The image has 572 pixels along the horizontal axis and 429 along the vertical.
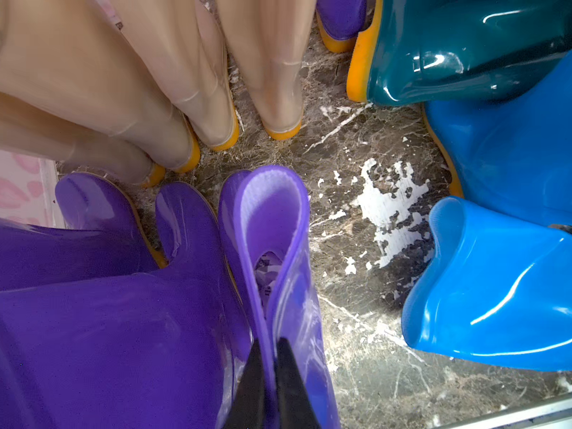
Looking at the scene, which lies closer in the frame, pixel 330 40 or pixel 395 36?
pixel 395 36

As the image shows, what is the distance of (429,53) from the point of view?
0.29 metres

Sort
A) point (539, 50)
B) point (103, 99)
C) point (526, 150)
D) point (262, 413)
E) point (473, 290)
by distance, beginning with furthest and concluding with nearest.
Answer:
1. point (539, 50)
2. point (473, 290)
3. point (526, 150)
4. point (103, 99)
5. point (262, 413)

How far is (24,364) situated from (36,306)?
0.03 meters

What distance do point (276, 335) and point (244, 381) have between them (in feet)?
0.06

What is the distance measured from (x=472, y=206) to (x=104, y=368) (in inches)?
12.56

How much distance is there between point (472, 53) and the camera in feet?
0.94

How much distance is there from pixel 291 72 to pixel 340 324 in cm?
29.2

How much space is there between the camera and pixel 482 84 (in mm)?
268

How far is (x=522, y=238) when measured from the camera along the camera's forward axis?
0.827ft

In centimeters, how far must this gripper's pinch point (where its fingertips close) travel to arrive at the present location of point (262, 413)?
3.3

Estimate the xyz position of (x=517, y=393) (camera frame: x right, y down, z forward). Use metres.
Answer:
(0.277, 0.202, 0.310)

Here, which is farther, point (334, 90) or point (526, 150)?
point (334, 90)

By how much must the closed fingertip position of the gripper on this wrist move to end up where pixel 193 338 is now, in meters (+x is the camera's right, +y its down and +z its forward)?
(-0.070, 0.045, 0.097)

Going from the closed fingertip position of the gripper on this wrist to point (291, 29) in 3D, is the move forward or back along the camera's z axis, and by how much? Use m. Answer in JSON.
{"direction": "forward", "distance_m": 0.085}

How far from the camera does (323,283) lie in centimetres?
33.8

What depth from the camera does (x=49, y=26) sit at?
0.14 meters

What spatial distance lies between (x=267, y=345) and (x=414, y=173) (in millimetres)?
335

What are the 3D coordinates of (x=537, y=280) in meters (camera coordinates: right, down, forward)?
(0.245, 0.061, 0.254)

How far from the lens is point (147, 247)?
13.08 inches

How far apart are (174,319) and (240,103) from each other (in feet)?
1.01

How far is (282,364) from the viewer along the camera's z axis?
0.08m

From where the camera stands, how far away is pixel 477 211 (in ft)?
0.81

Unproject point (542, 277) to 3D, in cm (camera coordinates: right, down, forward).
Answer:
(25.1, 5.8, 25.4)

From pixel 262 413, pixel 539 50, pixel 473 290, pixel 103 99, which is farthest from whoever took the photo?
pixel 539 50

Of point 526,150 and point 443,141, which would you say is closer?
point 526,150

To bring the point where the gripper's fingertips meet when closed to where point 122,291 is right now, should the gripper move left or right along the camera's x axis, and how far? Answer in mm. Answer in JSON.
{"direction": "left", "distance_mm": 107}
